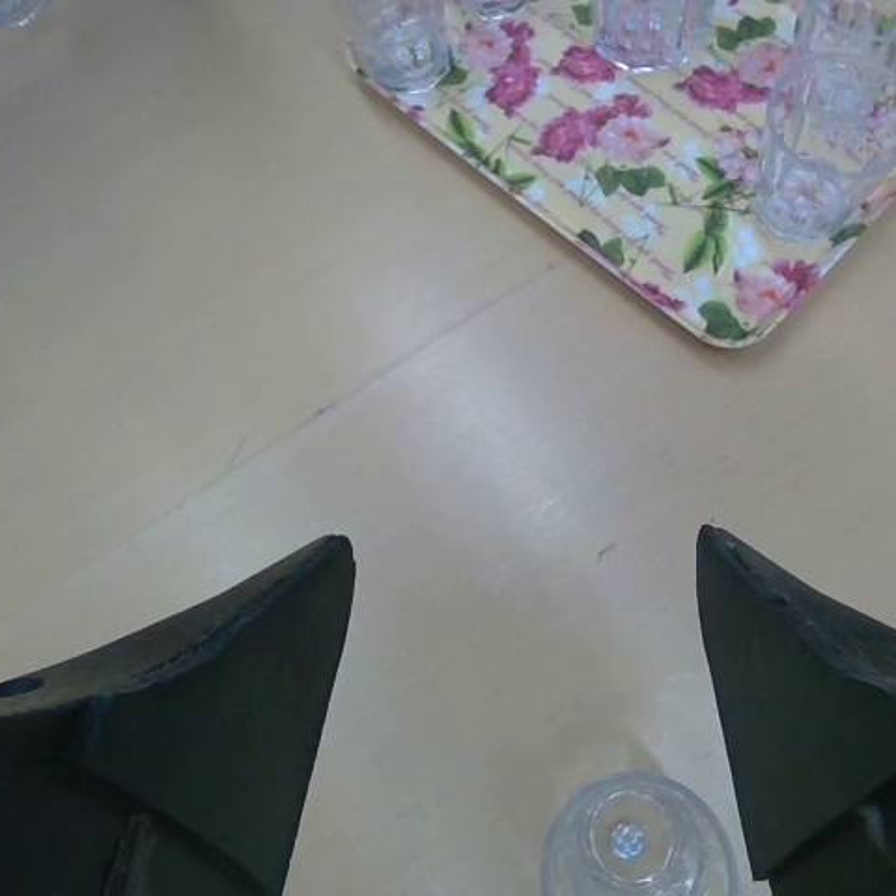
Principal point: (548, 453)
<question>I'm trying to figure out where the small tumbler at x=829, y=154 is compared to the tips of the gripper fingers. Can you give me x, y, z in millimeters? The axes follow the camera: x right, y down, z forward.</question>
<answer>(152, -176, 235)</answer>
